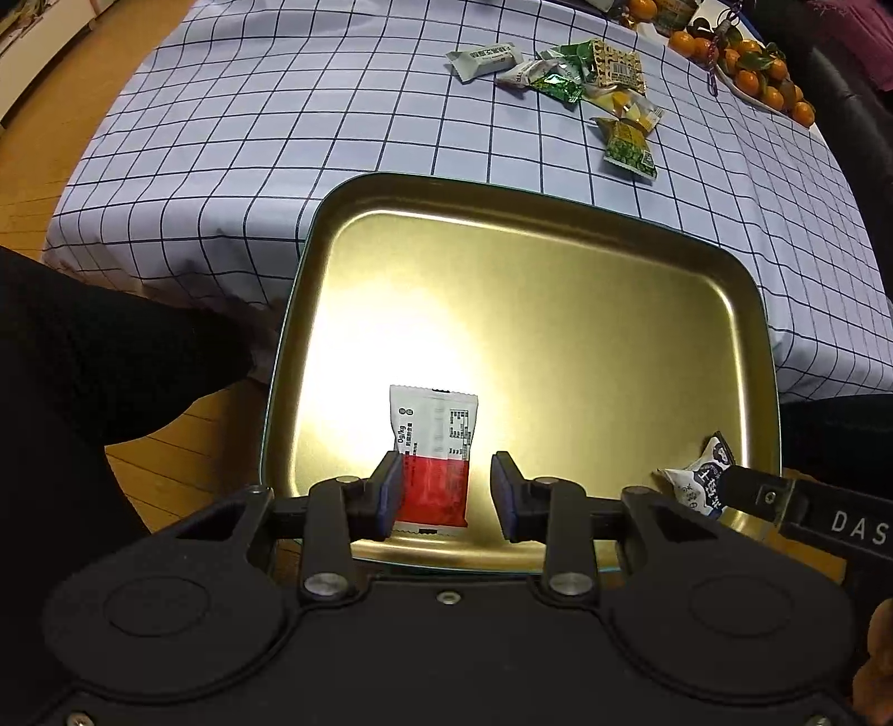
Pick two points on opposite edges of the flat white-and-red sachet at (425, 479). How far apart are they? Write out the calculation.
Physical size: about 7.6 cm
Edge pixels: (421, 529), (434, 390)
Size in the image = sqrt((434 - 421)^2 + (529 - 390)^2) = 140 px
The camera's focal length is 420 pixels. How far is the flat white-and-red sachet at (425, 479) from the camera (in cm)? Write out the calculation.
Distance = focal length * physical size / size in the image = 420 * 7.6 / 140 = 22.8 cm
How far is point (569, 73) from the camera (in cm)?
32.3
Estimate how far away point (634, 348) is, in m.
0.253
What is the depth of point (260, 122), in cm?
29.5
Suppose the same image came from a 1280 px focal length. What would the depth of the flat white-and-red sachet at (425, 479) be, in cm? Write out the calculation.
Distance = focal length * physical size / size in the image = 1280 * 7.6 / 140 = 69.5 cm
